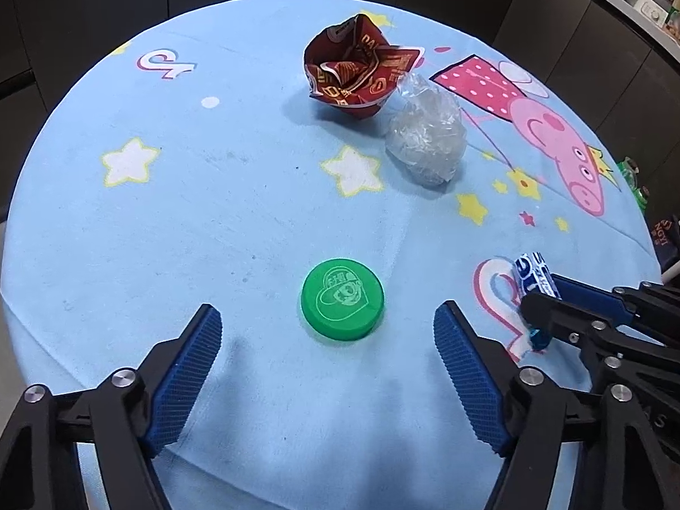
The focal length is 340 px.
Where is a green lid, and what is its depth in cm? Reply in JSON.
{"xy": [343, 306], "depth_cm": 14.4}
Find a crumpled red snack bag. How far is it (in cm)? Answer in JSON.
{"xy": [357, 66], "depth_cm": 23.2}
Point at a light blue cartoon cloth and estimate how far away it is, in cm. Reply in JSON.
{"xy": [173, 211], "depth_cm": 16.3}
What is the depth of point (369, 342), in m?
0.144
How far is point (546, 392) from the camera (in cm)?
6.3
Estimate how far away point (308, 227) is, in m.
0.174
